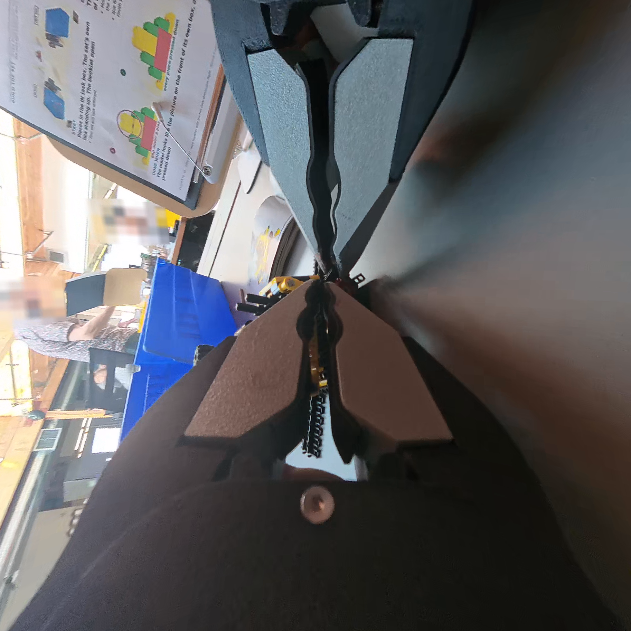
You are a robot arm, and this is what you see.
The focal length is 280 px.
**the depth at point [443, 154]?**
Approximately 134 millimeters.

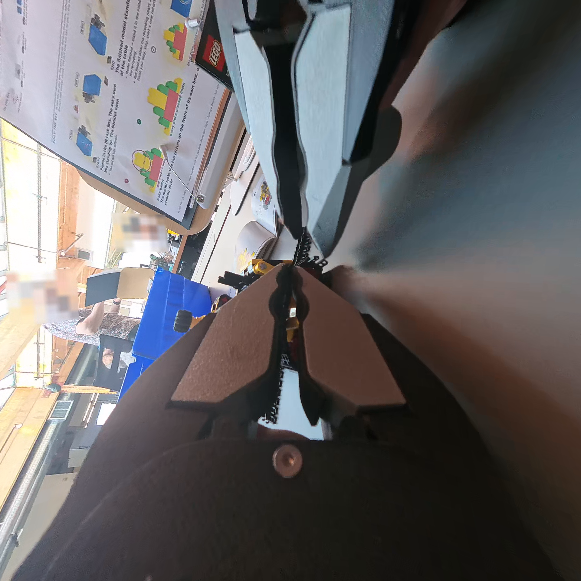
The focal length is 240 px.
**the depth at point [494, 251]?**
Approximately 87 millimeters.

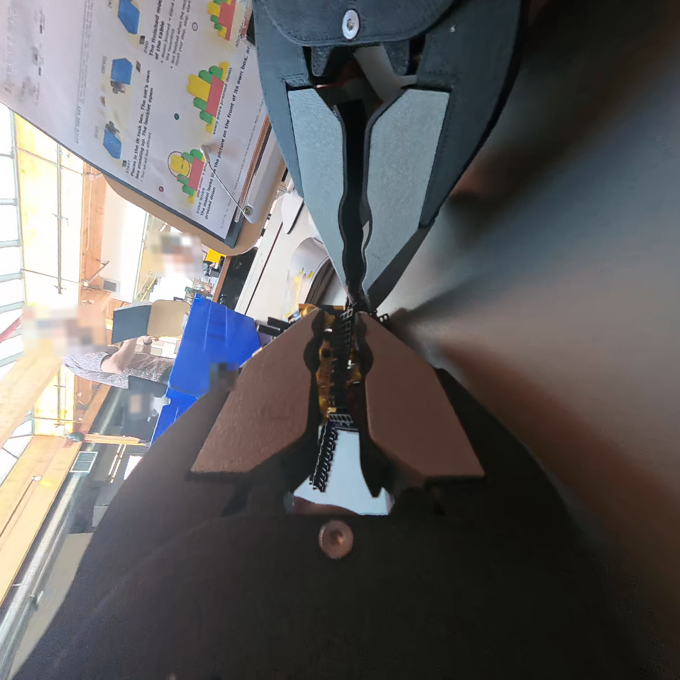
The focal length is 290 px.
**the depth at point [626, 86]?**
Approximately 92 millimeters.

